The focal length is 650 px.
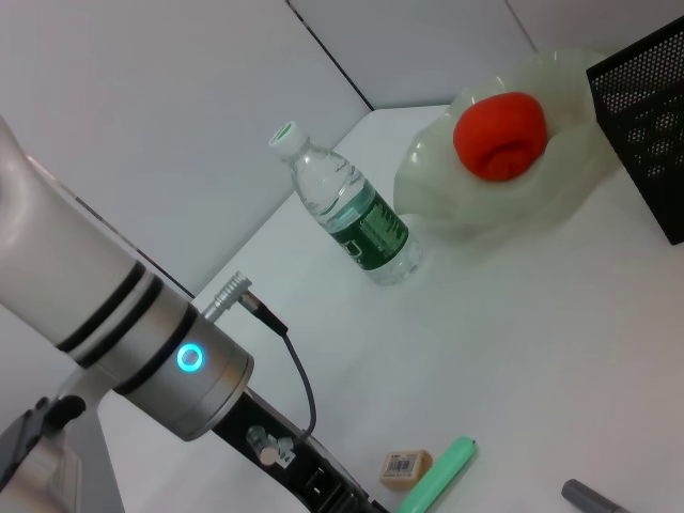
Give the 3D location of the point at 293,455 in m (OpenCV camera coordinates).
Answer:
(-0.032, 0.115, 0.378)

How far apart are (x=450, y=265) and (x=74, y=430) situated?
631 mm

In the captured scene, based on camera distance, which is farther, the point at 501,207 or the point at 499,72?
the point at 499,72

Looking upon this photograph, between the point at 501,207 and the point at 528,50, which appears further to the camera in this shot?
the point at 528,50

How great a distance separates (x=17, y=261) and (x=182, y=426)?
0.405 ft

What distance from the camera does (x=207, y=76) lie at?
920mm

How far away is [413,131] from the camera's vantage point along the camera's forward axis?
861 millimetres

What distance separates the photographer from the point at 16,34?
804 millimetres

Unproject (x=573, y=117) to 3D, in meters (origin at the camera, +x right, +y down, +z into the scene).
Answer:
(0.205, -0.129, 0.596)

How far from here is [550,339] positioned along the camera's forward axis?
0.445m

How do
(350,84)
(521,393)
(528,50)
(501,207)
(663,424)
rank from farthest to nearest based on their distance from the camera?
(350,84) > (528,50) > (501,207) > (521,393) > (663,424)

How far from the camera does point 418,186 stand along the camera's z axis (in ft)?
2.109

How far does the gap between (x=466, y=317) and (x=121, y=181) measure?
1.896ft

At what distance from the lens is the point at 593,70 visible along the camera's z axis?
42.8cm

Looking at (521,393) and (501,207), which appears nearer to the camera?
(521,393)

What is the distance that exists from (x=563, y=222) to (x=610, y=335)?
5.23 inches

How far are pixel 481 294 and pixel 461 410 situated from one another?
111mm

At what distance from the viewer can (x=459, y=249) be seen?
0.594 m

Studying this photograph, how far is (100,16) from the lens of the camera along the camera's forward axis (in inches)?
33.17

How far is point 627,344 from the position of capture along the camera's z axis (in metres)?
0.400

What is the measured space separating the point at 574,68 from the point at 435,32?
0.700 ft

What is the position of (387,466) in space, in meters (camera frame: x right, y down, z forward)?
(0.026, 0.142, 0.443)

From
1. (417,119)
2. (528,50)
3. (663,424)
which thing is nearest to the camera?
(663,424)
